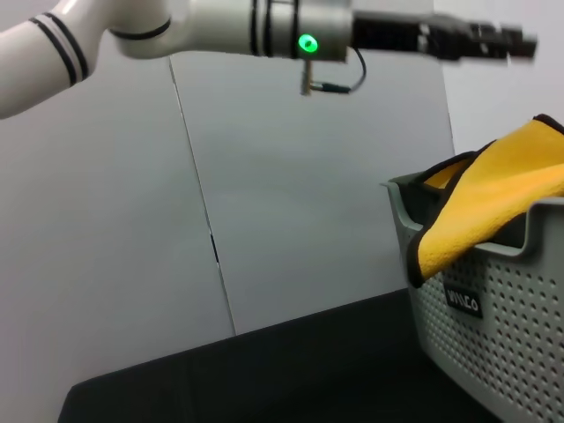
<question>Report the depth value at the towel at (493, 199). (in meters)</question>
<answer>0.403 m</answer>
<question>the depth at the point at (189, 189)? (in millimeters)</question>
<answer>751 mm</answer>
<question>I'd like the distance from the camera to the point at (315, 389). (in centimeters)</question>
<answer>56.8 cm</answer>
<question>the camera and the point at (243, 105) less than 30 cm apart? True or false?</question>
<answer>False</answer>
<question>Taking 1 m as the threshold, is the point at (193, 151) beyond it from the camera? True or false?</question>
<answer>False</answer>
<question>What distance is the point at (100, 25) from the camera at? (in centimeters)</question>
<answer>39.9 cm</answer>
